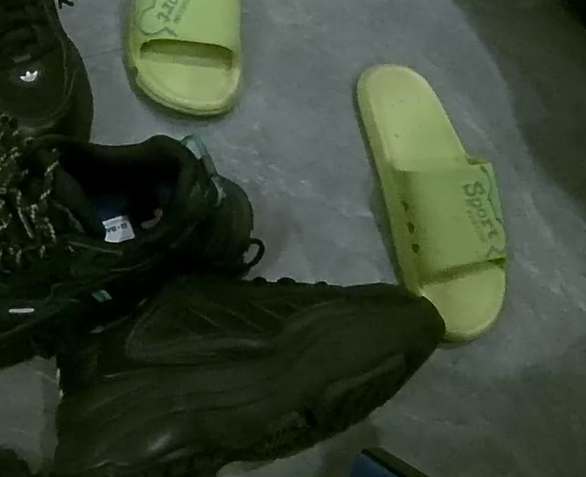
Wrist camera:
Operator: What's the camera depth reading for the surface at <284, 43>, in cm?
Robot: 56.8 cm
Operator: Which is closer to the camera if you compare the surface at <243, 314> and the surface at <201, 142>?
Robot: the surface at <243, 314>
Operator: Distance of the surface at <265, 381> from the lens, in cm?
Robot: 35.3 cm
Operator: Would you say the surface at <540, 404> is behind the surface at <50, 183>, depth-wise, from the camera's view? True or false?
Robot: true
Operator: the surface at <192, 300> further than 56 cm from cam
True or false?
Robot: false
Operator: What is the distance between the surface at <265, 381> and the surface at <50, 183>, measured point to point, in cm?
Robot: 16.2 cm
